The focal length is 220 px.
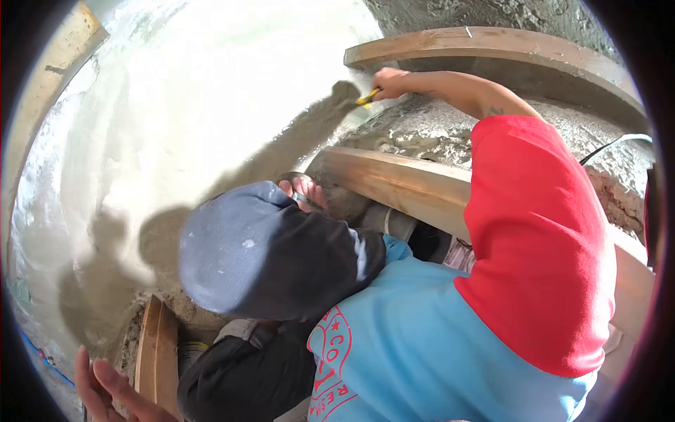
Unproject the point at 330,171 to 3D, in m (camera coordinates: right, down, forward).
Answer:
(0.002, -0.134, 0.612)

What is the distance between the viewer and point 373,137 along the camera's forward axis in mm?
514

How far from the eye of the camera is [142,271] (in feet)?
1.43

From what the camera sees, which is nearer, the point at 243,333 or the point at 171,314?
the point at 243,333

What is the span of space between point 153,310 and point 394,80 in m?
0.85

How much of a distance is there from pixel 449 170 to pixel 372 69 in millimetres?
503

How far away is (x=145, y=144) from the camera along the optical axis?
439mm

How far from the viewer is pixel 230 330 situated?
0.30m

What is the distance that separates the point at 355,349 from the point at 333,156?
476mm

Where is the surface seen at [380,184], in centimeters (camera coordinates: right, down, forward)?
(10.3, -6.9, 43.4)

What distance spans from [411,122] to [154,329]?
0.84m

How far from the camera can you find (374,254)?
345 mm

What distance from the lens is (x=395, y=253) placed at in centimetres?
41.8

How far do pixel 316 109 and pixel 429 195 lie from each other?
40.5 cm

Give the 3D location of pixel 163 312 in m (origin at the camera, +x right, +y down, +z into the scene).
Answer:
(-0.492, 0.276, 0.450)

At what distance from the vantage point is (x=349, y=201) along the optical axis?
2.047 feet

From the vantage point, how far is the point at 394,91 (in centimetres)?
41.4

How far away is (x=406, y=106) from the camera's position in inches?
22.97

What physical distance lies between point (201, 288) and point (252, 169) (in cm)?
43.7
